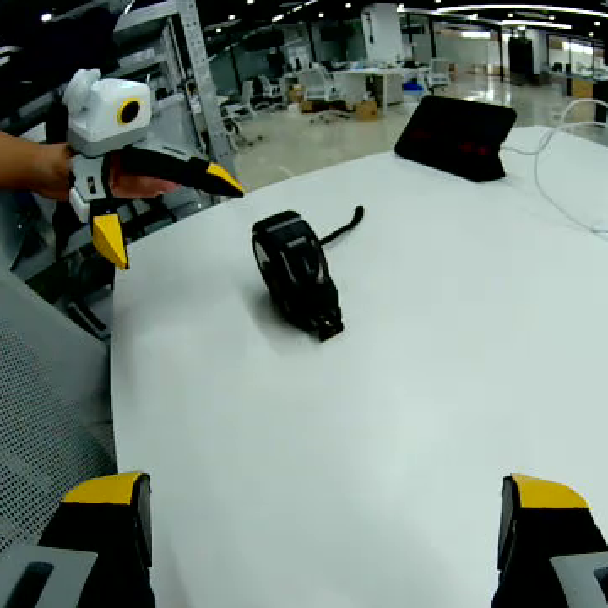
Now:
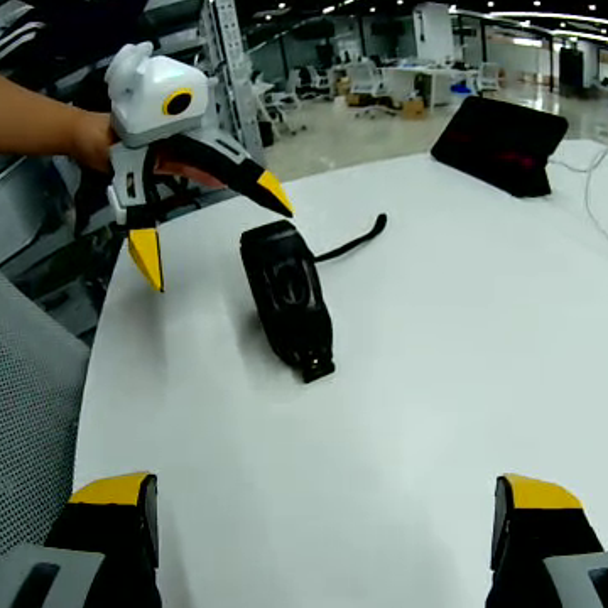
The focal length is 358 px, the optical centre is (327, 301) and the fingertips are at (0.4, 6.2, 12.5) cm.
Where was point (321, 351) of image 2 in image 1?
[331, 314]
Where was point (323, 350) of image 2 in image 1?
[332, 313]
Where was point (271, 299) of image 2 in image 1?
[288, 274]
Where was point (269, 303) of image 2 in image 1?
[286, 278]
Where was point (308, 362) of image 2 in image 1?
[322, 324]
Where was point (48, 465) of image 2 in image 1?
[84, 459]
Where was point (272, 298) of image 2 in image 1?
[289, 272]
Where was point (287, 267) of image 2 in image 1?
[301, 244]
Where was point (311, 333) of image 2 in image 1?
[321, 302]
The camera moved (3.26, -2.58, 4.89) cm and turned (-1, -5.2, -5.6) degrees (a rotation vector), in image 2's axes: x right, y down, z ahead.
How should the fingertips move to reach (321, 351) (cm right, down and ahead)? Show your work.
In image 1: (331, 314)
Lens distortion: small
Corrected for the turn = (331, 314) rotated by (1, 5.2, 5.6) degrees = (363, 310)
Parallax in x = 363 - 321 = 42 px
Pixels from centre = 363 - 327 = 36 px
Depth = (focal length * move right - pixels from centre * move ahead) / parallax = (358 * 3.26 - 36 * 4.89) / 42 = (1167.08 - 176.04) / 42 = 991.04 / 42 = 23.6 cm
Right of the camera = (x - centre x) * depth / focal length = (321 - 327) * 23.6 / 358 = -0.4 cm
Down from the camera = (y - centre y) * depth / focal length = (351 - 301) * 23.6 / 358 = 3.3 cm
From the fingertips = (right, down, depth) - fingertips = (-0.4, 3.3, 23.6) - (0.4, 6.2, 12.5) = (-0.8, -2.9, 11.1) cm
Between the fingers? no
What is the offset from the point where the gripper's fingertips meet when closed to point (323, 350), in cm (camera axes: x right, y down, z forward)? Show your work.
In image 1: (332, 313)
Lens distortion: small
Corrected for the turn = (332, 313) rotated by (1, 5.2, 5.6) degrees = (364, 309)
Parallax in x = 364 - 323 = 41 px
Pixels from centre = 364 - 327 = 37 px
Depth = (focal length * move right - pixels from centre * move ahead) / parallax = (358 * 3.26 - 37 * 4.89) / 41 = (1167.08 - 180.93) / 41 = 986.15 / 41 = 24.1 cm
Right of the camera = (x - centre x) * depth / focal length = (323 - 327) * 24.1 / 358 = -0.3 cm
Down from the camera = (y - centre y) * depth / focal length = (350 - 301) * 24.1 / 358 = 3.3 cm
From the fingertips = (right, down, depth) - fingertips = (-0.3, 3.3, 24.1) - (0.4, 6.2, 12.5) = (-0.7, -2.9, 11.6) cm
Between the fingers? no
